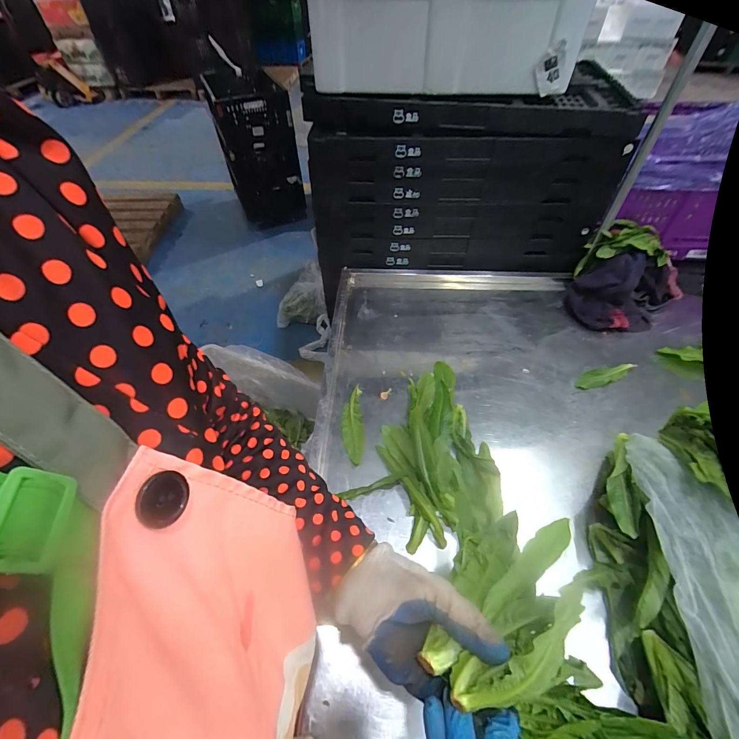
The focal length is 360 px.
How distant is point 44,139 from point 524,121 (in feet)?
2.412

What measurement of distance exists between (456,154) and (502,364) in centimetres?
39.8

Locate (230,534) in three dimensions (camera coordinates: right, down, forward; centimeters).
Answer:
(-7.9, 9.3, 20.6)

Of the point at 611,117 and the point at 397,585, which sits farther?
the point at 611,117

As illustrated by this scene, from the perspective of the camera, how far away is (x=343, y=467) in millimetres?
557

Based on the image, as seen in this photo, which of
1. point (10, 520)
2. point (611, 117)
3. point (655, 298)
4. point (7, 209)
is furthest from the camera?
point (655, 298)

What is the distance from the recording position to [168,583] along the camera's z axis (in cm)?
15.5

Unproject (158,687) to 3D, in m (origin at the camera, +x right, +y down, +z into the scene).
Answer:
(-0.076, 0.114, 0.130)

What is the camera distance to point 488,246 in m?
0.818

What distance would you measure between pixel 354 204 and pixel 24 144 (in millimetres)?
660

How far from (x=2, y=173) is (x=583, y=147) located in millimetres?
811

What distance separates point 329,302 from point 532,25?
0.684 meters

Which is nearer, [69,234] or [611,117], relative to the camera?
[69,234]

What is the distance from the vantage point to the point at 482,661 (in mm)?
270

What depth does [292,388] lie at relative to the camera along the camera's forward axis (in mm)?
1349

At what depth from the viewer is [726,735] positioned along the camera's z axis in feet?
0.963

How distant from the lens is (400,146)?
659 millimetres

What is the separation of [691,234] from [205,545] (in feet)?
3.721

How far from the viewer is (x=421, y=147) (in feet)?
2.181

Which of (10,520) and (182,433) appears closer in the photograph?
(10,520)

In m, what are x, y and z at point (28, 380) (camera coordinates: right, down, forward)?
(-0.120, 0.004, 0.128)

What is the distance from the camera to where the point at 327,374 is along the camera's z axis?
25.38 inches

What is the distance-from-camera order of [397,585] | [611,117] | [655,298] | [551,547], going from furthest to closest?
1. [655,298]
2. [611,117]
3. [551,547]
4. [397,585]
